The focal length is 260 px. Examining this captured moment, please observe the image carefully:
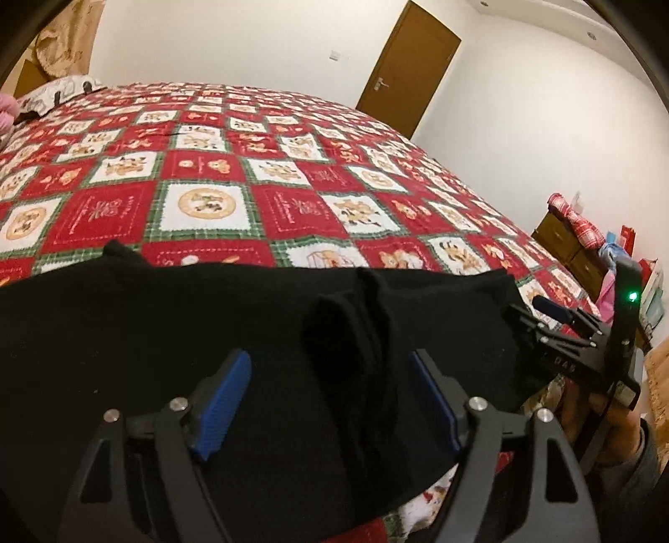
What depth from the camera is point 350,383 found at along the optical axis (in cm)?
11.7

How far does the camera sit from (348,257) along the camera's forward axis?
0.217m

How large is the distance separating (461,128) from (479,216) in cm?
243.2

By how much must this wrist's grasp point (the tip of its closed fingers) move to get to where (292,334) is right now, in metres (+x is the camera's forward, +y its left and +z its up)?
(0.001, 0.018, 0.009)

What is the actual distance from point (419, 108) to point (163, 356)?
3.257 m

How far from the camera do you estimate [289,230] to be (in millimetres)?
213

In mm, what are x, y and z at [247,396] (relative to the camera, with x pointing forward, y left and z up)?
(104, 36, -50)

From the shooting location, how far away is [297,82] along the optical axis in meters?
1.745

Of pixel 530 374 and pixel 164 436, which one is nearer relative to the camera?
pixel 164 436

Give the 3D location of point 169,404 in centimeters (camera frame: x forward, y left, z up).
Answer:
(6.5, 5.1, -3.9)

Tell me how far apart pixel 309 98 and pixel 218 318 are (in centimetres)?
144.5

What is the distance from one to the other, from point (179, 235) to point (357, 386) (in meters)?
0.153

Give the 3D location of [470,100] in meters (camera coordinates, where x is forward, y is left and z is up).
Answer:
(1.846, -1.507, 1.942)

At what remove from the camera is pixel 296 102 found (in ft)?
2.828

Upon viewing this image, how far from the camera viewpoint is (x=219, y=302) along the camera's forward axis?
123 mm

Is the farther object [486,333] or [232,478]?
[486,333]

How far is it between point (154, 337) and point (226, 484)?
0.074 m

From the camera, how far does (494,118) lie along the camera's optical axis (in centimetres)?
166.5

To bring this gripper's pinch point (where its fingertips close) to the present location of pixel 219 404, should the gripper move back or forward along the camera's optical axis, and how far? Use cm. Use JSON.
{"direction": "back", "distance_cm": 5.7}

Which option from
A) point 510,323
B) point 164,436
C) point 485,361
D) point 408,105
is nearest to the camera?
point 164,436

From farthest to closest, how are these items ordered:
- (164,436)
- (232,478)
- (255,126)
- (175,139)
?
(255,126) → (175,139) → (232,478) → (164,436)

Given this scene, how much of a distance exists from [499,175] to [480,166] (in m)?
0.240

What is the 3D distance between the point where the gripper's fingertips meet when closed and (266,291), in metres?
0.045

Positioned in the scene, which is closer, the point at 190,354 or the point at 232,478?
the point at 232,478

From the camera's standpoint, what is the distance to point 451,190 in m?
0.564

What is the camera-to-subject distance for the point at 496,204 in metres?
1.868

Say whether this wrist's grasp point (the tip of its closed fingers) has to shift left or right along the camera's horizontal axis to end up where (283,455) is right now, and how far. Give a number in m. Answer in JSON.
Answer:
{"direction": "left", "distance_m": 0.018}
